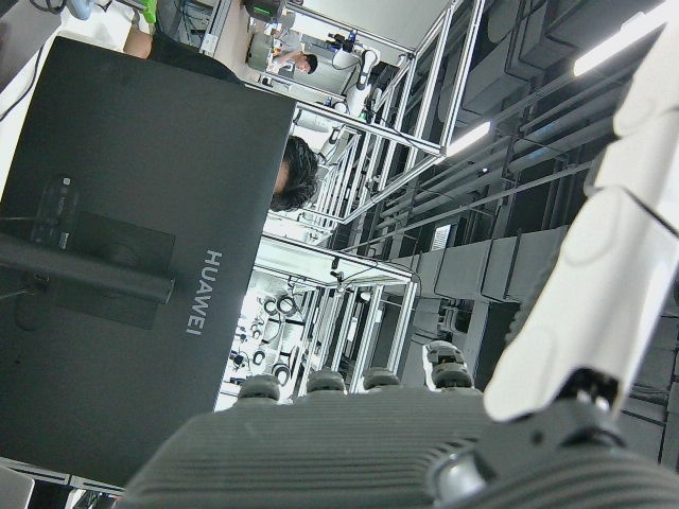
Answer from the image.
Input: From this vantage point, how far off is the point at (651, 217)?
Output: 8.0 centimeters
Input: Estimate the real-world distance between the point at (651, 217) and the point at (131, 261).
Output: 60.8 centimeters
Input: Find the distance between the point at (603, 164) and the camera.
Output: 11.6 centimeters
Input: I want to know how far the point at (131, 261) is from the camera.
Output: 60.4 centimeters
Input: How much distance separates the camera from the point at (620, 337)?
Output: 7.6 centimeters
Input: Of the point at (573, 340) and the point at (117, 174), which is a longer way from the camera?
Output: the point at (117, 174)
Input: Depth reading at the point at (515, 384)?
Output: 8.3 centimeters
